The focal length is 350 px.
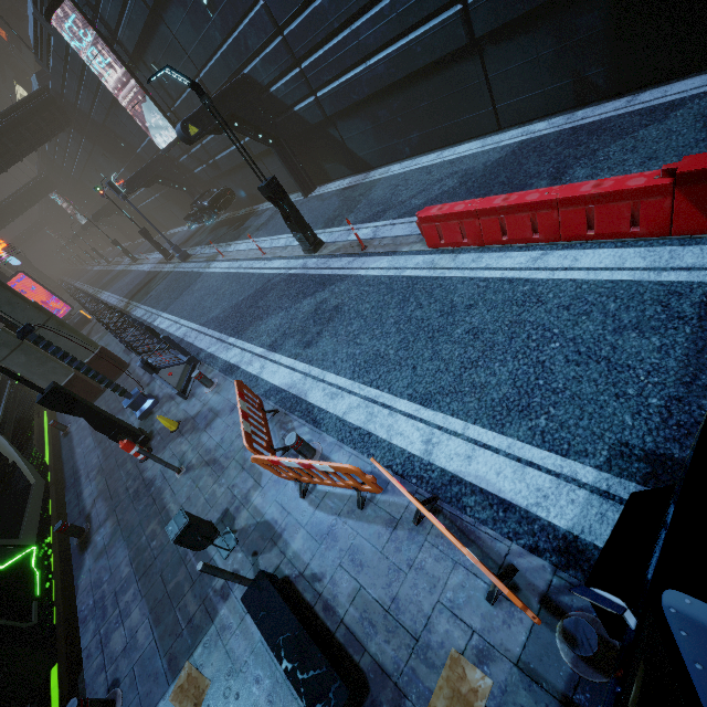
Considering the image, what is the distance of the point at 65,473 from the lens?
10703 mm

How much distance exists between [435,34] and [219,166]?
15.1 metres

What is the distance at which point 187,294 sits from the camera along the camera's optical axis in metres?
16.5

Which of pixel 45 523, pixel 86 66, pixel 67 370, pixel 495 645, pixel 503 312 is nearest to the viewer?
pixel 495 645

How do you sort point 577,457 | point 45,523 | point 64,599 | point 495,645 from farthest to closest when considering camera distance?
point 45,523, point 64,599, point 577,457, point 495,645

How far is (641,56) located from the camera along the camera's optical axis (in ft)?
24.1

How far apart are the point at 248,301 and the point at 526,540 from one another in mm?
10544

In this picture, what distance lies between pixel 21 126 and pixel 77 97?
16.9 ft

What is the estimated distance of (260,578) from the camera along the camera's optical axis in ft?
14.6

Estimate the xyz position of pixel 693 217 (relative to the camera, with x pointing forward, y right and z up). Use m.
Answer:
(4.64, 4.46, 1.79)

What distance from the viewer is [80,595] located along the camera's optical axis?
6.71 m

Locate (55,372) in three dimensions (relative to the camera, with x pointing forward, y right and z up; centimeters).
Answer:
(1261, -1062, -69)

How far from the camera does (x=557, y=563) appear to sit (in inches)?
132

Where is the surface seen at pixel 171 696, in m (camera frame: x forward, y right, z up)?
(4.49, -2.31, -4.36)

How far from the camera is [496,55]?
28.7 feet

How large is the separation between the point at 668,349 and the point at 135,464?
10619mm

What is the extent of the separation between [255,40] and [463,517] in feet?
51.7

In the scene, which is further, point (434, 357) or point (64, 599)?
point (64, 599)

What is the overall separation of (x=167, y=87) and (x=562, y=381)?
22.3 meters

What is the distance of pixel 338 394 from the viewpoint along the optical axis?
21.4 feet

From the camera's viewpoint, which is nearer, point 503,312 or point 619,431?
point 619,431

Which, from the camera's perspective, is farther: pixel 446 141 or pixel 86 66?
pixel 86 66

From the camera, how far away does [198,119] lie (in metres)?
12.9
